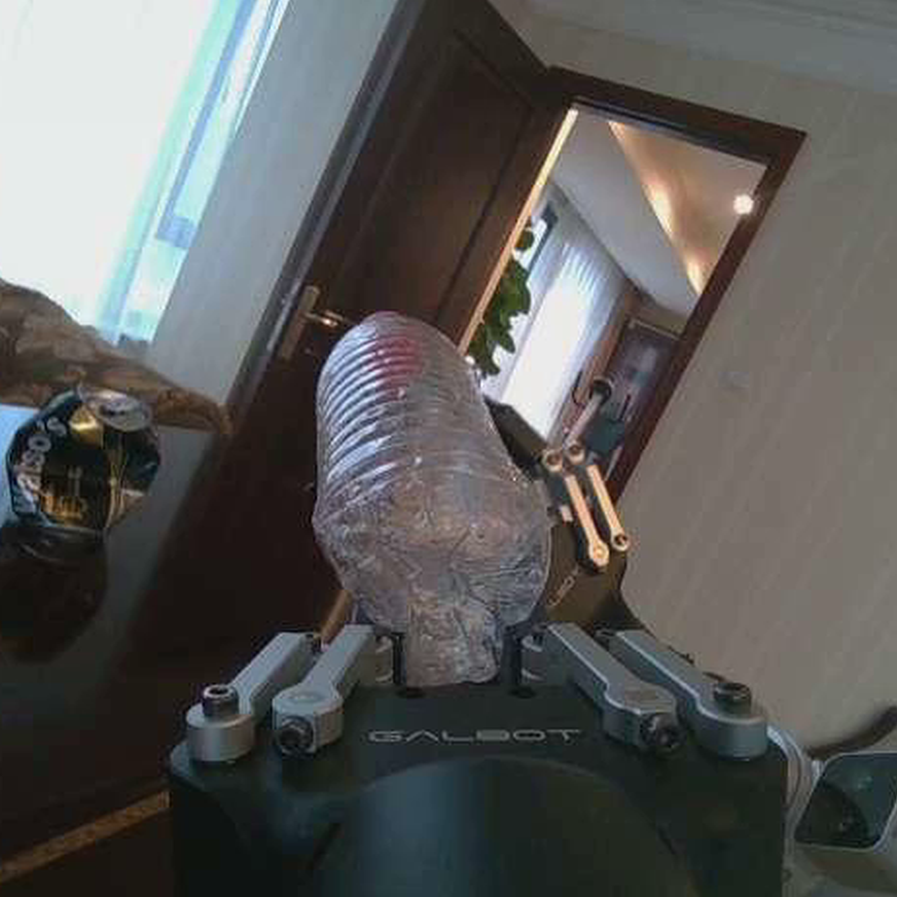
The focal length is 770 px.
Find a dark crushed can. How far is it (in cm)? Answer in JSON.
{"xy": [84, 458], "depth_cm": 51.9}
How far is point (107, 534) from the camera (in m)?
0.542
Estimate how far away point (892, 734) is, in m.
2.134
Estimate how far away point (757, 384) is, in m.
2.371
